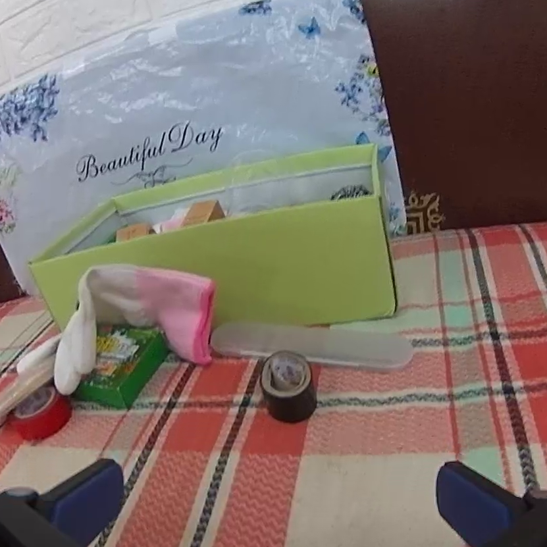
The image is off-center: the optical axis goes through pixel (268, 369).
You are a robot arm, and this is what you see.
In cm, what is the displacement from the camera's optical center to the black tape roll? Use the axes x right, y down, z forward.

[0.6, 2.6, 26.7]

